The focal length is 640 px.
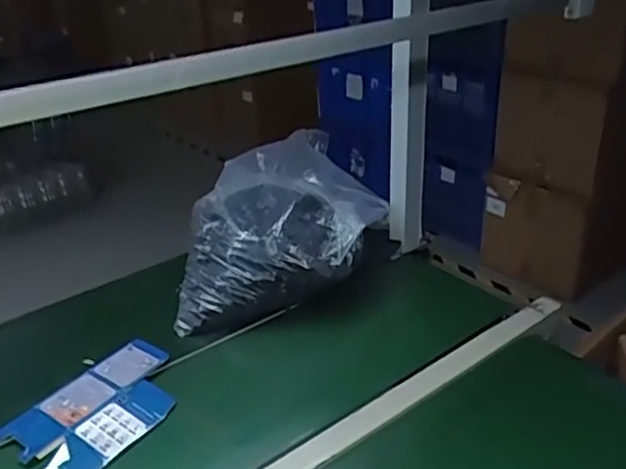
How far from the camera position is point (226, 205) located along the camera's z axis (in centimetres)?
104.7

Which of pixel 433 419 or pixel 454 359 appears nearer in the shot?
pixel 433 419

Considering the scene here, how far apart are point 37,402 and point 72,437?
0.085 m

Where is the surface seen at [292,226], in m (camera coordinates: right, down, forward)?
(-0.032, -0.013, 1.010)

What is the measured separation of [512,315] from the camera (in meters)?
1.008

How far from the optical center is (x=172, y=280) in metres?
1.040

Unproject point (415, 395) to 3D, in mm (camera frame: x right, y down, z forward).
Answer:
(143, 223, 888)

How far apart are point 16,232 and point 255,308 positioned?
6.001ft

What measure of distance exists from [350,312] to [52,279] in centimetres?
184.4

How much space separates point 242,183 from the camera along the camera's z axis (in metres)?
1.117

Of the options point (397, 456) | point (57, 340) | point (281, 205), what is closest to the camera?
point (397, 456)

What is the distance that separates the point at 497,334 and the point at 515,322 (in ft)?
0.136

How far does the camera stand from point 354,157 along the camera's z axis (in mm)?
2716

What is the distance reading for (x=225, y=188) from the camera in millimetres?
1111

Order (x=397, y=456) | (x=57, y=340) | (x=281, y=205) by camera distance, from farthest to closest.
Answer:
(x=281, y=205) > (x=57, y=340) > (x=397, y=456)

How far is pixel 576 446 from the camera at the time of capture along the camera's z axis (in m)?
0.812

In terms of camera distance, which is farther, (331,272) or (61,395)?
(331,272)

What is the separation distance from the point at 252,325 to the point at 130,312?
187mm

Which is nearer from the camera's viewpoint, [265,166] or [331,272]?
[331,272]

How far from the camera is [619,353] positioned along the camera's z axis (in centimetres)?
132.9

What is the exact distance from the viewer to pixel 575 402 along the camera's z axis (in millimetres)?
841

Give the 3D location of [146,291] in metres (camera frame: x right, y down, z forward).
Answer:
(-0.264, 0.090, 1.013)

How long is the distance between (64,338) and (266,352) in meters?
0.308
